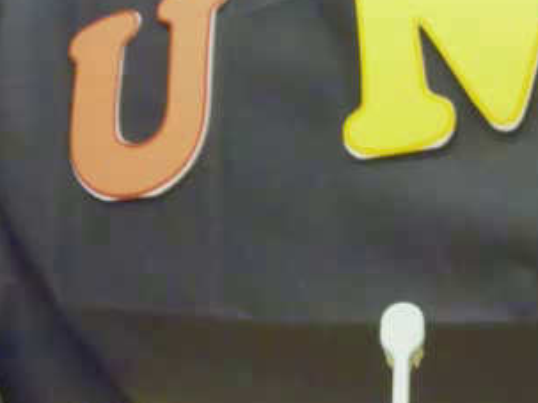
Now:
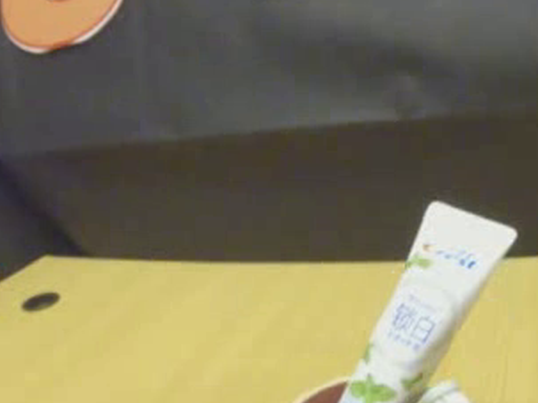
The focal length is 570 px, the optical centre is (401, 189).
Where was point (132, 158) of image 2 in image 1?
[202, 332]
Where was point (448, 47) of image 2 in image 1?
out of view
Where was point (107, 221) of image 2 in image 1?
[171, 391]
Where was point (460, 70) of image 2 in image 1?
out of view
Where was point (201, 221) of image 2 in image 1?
out of view
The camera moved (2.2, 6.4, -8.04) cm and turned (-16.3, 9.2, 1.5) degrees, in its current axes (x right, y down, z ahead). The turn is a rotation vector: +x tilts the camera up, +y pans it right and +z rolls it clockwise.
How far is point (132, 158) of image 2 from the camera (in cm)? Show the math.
Same point in image 1: (202, 332)
Lens distortion: too large to triangulate
Estimated depth ≈ 66.0 cm
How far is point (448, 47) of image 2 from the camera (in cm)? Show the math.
Same point in image 1: out of view, so can't triangulate
Estimated depth ≈ 53.0 cm
